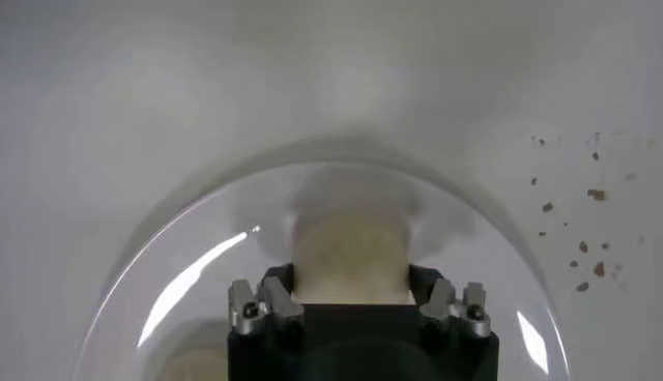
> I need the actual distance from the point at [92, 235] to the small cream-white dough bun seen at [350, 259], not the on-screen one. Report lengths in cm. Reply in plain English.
17.8 cm
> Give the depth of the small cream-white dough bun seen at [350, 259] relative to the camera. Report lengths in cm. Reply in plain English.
I'd estimate 22.7 cm.
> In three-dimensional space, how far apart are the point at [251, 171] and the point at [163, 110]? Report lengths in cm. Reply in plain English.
Just about 7.7 cm.
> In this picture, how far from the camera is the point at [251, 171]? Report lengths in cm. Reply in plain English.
About 24.2 cm from the camera.
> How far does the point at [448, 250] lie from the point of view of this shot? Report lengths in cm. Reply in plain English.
I'd say 23.6 cm.
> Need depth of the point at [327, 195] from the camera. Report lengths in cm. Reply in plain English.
Maybe 23.3 cm.
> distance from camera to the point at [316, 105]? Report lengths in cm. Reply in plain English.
It's about 24.8 cm away.
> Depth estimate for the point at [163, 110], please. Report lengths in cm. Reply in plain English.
About 24.4 cm from the camera.
